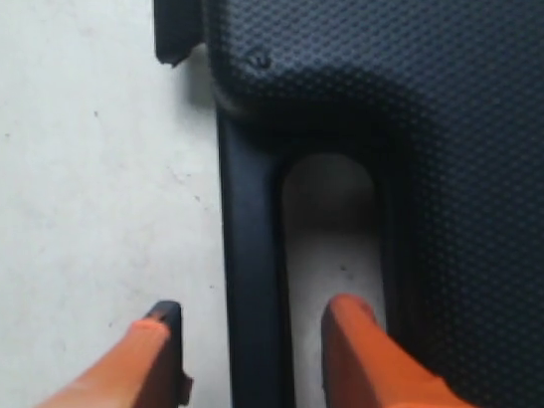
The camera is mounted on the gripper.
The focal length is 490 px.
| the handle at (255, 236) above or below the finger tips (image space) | above |
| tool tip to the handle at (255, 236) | 1.2 in |
